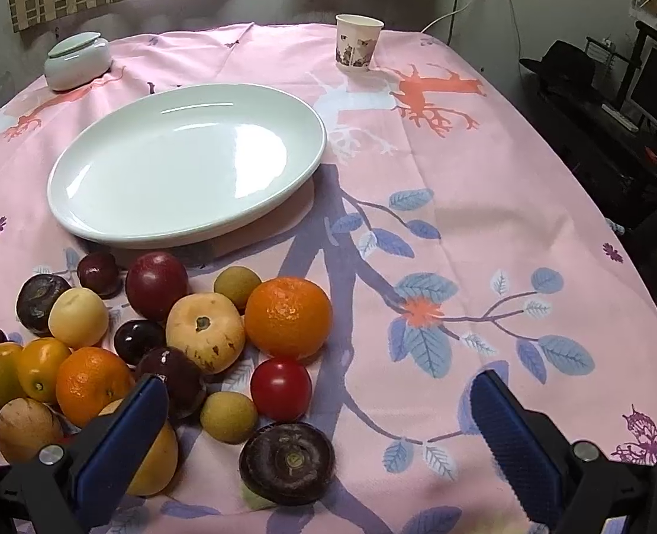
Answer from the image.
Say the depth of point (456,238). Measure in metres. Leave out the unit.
0.268
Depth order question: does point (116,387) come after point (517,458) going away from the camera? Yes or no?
yes
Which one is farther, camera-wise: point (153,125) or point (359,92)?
point (359,92)
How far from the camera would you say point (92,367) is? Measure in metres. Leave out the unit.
0.143
